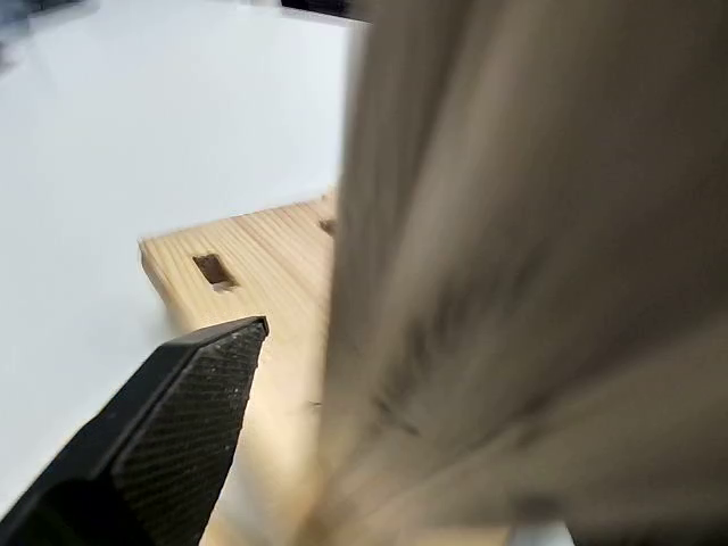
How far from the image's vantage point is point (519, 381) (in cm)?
6.9

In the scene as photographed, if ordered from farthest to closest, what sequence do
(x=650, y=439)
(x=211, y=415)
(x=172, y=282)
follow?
(x=172, y=282), (x=211, y=415), (x=650, y=439)

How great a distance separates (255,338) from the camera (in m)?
0.092

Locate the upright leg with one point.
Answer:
(501, 286)

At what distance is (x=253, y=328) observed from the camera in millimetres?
91

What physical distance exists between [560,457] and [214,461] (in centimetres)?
7.0

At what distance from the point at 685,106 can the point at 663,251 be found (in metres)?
0.025

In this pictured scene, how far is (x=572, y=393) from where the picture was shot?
0.061 meters

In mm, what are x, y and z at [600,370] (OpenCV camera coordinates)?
(38, 13, 58)

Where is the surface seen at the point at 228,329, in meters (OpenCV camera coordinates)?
(-0.035, 0.008, 0.083)

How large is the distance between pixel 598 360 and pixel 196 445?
3.02 inches

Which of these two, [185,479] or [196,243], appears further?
[196,243]

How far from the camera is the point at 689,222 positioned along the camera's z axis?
63mm

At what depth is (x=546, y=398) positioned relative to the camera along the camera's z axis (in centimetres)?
6.4

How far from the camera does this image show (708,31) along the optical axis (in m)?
0.054

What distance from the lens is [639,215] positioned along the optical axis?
2.60 inches

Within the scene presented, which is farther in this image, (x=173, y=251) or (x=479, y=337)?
(x=173, y=251)
